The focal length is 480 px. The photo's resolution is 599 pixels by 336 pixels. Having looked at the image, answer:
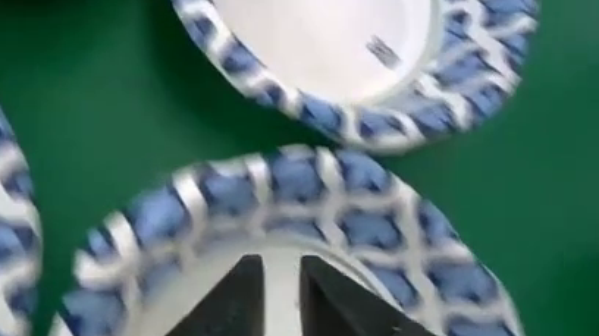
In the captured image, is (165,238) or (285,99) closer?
(165,238)

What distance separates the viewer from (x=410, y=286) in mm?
211

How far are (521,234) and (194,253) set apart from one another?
19.0 cm

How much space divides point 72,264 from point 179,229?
6.0 cm

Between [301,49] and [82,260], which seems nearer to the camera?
[82,260]

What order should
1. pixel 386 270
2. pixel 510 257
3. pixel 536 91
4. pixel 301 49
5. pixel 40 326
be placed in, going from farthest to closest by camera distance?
pixel 536 91 > pixel 510 257 > pixel 301 49 > pixel 386 270 > pixel 40 326

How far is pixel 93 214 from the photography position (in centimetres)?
19.6

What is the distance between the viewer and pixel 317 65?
24.2 centimetres

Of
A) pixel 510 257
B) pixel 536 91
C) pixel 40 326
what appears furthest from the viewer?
pixel 536 91

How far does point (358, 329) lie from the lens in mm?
70

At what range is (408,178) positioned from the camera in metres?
0.257

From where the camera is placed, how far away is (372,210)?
0.196m

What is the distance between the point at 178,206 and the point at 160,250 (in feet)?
0.067

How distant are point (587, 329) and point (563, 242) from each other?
0.050 metres

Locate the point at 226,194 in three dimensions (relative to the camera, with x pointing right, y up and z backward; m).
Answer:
(-0.026, -0.009, -0.167)

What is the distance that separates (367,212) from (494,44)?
0.356ft

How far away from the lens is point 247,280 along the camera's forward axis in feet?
0.286

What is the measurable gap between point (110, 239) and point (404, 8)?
0.198 meters

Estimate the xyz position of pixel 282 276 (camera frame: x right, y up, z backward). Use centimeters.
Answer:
(-0.8, -4.8, -20.9)

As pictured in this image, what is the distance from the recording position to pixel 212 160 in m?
0.219

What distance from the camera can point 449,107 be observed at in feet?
0.712

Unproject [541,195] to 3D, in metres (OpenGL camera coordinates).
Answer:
(0.137, -0.017, -0.291)

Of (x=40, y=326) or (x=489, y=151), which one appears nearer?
(x=40, y=326)
